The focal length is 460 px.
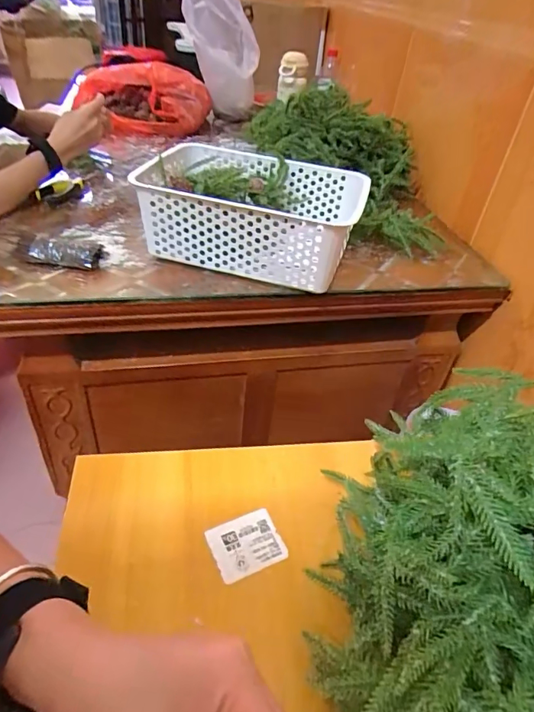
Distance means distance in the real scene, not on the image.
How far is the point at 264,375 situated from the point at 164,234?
29.2 centimetres

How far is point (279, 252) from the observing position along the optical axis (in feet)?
2.02

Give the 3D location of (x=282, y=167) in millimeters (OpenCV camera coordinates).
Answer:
(25, -307, 741)

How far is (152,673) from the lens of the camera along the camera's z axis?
0.19 meters

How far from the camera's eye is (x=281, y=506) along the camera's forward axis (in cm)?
42.2

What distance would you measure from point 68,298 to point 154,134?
0.74m

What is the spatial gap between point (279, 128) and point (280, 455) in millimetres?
818

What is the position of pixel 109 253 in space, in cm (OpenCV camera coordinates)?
(-23.1, -15.1, 67.4)

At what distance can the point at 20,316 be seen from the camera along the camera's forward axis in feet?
1.96

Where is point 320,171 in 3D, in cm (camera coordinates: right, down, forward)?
(8.5, -29.2, 72.4)

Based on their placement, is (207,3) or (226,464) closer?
(226,464)

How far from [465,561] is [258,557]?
17.8cm

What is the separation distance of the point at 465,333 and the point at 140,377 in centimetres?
56.6

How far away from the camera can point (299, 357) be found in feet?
2.56

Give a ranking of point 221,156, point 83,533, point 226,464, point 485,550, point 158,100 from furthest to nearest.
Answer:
1. point 158,100
2. point 221,156
3. point 226,464
4. point 83,533
5. point 485,550

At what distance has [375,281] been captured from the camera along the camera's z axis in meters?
0.70

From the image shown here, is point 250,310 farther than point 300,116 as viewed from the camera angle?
No

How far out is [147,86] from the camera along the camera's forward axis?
1.25m

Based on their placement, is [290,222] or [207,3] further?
[207,3]

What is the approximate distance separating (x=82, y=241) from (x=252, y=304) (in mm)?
269

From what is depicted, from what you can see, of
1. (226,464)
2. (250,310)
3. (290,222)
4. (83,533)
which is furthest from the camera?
(250,310)

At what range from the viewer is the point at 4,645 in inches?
8.43

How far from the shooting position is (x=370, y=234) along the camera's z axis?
79.4cm
